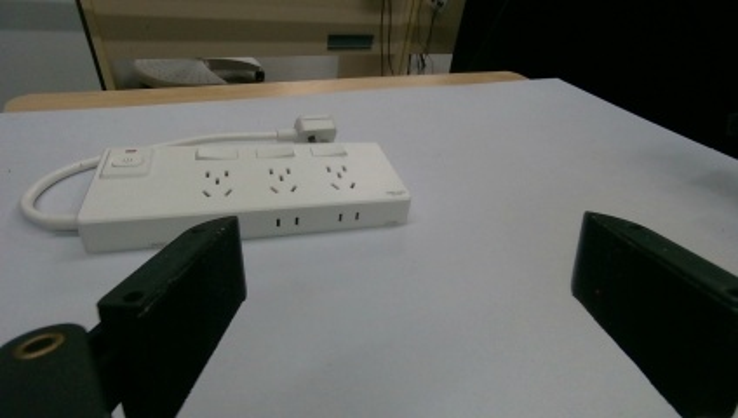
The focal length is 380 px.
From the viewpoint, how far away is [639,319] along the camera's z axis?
7.7 centimetres

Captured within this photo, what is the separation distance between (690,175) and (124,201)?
583 millimetres

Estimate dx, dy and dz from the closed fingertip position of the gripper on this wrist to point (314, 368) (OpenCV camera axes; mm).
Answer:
(-38, 74, 80)

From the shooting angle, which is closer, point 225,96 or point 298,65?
point 225,96

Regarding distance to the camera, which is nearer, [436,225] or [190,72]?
[436,225]

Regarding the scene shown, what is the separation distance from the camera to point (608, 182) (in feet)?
1.330

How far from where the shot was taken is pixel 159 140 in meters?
0.339

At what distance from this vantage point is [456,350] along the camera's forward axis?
21.4 centimetres

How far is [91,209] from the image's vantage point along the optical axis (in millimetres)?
225

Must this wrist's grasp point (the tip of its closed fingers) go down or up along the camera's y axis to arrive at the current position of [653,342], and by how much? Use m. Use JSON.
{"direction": "down", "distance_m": 0.019}

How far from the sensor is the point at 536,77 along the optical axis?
130.4 cm

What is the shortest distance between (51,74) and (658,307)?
1.556 meters

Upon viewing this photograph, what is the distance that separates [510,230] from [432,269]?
9.0 cm

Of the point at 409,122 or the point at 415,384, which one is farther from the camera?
the point at 409,122

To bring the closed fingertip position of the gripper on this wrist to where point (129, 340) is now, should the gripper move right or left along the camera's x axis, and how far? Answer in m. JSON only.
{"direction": "left", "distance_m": 0.048}

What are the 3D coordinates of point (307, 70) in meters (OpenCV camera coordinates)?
(-0.376, -0.838, 2.278)

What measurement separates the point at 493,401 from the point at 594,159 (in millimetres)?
359

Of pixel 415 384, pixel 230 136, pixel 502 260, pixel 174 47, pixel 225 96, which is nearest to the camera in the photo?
pixel 415 384

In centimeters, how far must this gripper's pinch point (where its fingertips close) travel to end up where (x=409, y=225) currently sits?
18.5

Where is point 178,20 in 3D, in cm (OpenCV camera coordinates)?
(-63.7, -63.1, 125.0)

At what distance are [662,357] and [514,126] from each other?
0.456 meters

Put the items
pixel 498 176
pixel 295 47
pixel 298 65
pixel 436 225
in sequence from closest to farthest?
pixel 436 225, pixel 498 176, pixel 295 47, pixel 298 65

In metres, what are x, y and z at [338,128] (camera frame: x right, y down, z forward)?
(-0.034, -0.088, 0.411)

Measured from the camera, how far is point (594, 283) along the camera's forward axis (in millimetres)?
89

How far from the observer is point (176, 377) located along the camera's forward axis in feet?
0.227

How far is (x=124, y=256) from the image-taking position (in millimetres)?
231

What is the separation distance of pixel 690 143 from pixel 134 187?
683 mm
